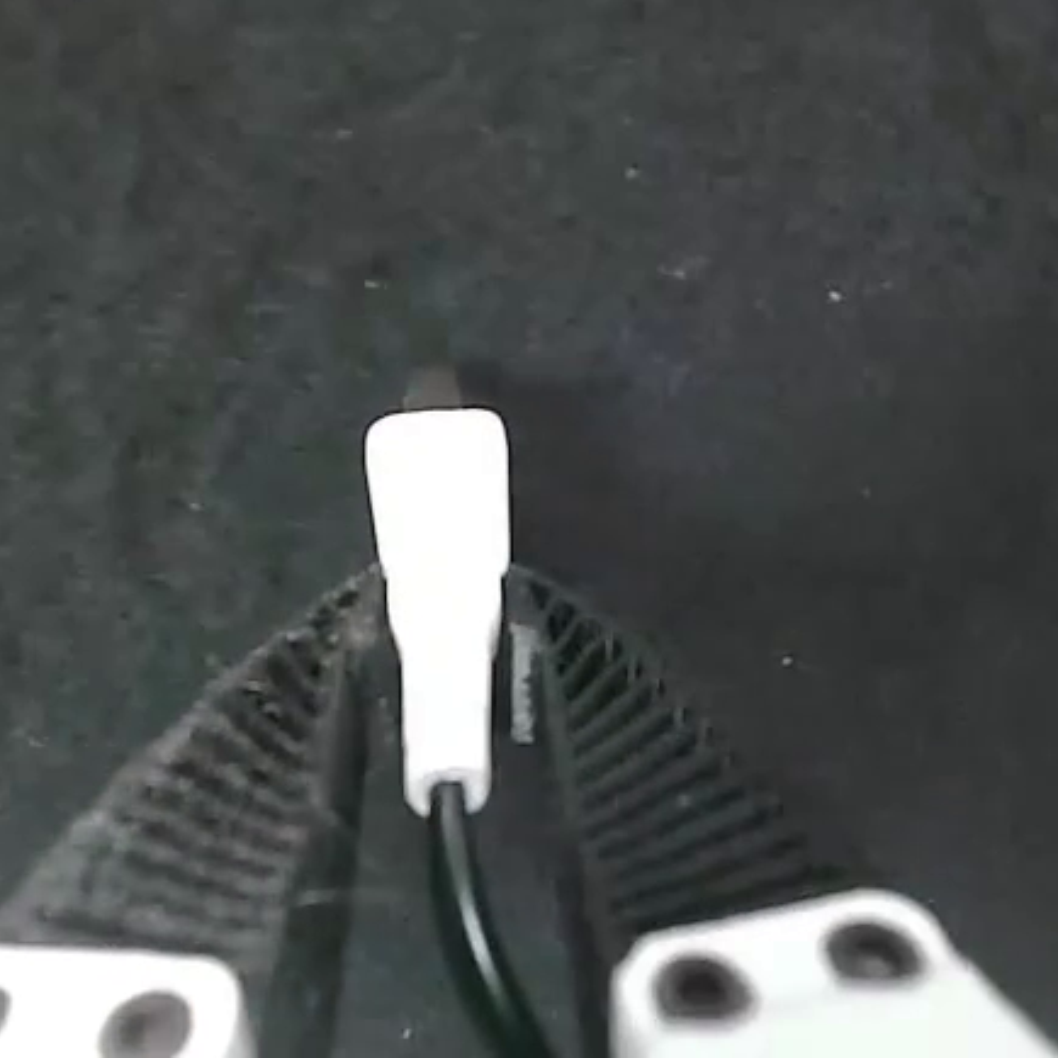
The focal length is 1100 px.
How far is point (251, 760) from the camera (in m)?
0.097
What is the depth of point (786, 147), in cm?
13.7
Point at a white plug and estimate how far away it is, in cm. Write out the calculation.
Location: (434, 460)
Opposite edges: (434, 409), (449, 779)
Size in pixels = sqrt((449 - 434)**2 + (779 - 409)**2) = 370 px
Physical size ~ 4.0 cm
Distance from the camera = focal length * physical size / size in pixels = 1100 * 4.0 / 370 = 11.9 cm
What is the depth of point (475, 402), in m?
0.136
